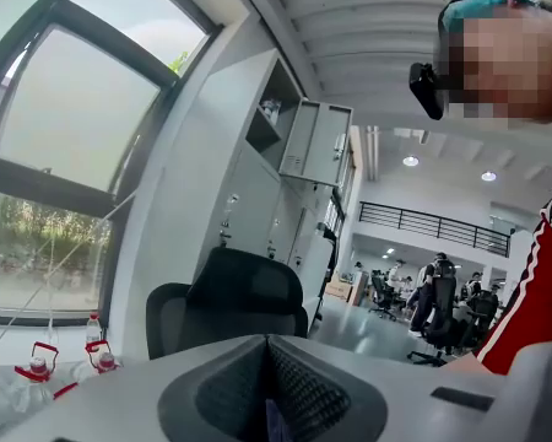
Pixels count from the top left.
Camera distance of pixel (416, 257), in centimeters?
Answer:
Close to 524.8 cm.
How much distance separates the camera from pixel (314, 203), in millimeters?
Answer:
1242 mm, roughly.
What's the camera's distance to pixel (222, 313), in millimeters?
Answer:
Close to 477 mm.
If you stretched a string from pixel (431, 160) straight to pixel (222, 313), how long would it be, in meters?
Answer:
Best guess: 7.407 m.
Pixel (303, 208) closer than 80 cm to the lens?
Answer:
no
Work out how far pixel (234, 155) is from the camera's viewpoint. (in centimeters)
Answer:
I'd say 55.9 cm.
